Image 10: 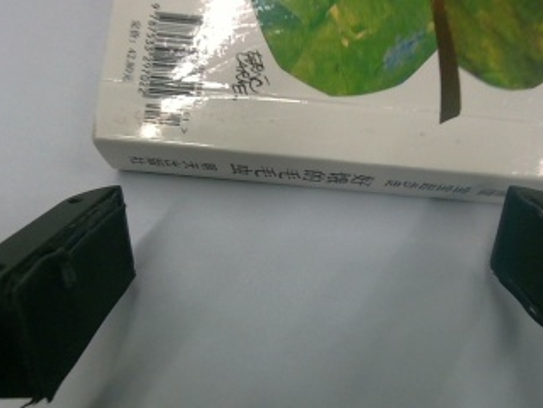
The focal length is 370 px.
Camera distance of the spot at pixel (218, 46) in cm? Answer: approx. 10.1 centimeters
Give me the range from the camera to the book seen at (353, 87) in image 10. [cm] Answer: approx. 9.7 centimeters
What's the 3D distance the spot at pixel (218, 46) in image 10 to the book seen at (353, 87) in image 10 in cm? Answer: approx. 3.9 centimeters
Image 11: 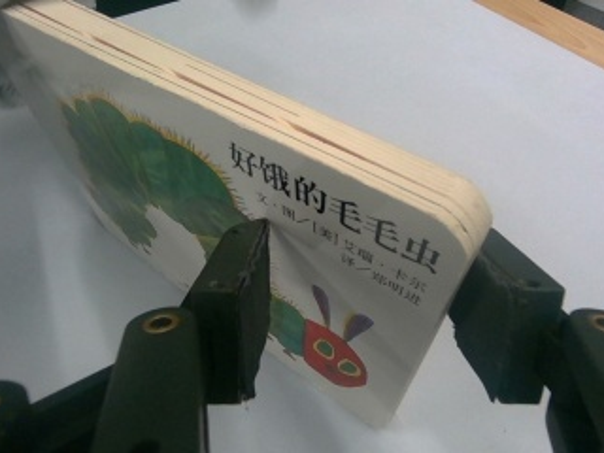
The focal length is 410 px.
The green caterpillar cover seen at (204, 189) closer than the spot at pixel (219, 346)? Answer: no
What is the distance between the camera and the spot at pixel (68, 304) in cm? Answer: approx. 20.9 centimeters
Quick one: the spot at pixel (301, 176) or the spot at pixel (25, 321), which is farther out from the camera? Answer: the spot at pixel (25, 321)
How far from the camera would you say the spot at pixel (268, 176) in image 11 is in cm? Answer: approx. 8.4 centimeters
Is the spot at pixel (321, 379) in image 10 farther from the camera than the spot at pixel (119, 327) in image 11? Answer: no
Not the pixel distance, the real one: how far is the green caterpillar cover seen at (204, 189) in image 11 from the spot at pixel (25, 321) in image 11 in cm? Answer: approx. 15.8 centimeters
